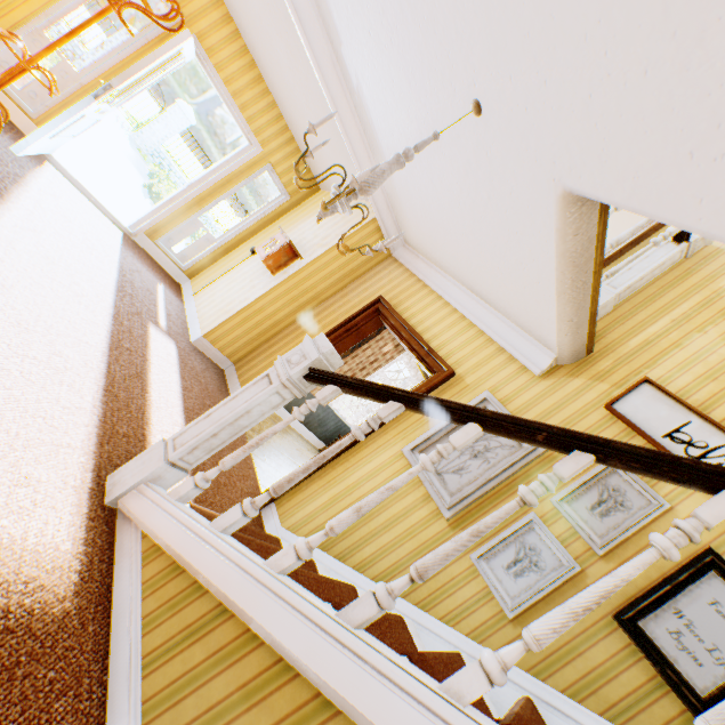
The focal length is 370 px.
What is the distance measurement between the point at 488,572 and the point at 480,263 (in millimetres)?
2653

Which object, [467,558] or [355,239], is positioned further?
[355,239]

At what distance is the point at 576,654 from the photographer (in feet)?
7.43

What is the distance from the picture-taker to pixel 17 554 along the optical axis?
1590 millimetres

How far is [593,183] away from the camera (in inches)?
73.7

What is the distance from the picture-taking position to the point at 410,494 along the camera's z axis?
324cm

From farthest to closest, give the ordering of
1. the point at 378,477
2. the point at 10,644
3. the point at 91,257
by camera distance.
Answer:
1. the point at 91,257
2. the point at 378,477
3. the point at 10,644

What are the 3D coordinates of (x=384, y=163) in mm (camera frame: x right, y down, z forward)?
(133, -1220, 2244)

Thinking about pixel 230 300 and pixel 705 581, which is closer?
pixel 705 581

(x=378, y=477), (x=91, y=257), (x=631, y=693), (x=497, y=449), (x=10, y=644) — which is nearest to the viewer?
(x=10, y=644)

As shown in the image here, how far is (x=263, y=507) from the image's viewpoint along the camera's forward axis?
147 inches

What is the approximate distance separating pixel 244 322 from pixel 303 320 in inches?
31.9

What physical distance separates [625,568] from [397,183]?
402 centimetres

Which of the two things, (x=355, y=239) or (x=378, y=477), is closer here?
(x=378, y=477)

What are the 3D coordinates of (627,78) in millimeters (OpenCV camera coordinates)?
(1046, -1123, 1441)

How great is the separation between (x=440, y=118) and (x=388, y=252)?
2.68 metres

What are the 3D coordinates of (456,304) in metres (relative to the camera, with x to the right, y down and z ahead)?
(1.10, -0.68, 4.28)

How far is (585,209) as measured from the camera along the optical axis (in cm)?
219

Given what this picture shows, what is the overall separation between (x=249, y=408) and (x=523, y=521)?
219cm

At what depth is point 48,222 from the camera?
3524 millimetres

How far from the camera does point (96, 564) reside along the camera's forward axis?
187 cm

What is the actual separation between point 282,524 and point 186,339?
8.93ft

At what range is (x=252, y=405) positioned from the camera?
2181 millimetres
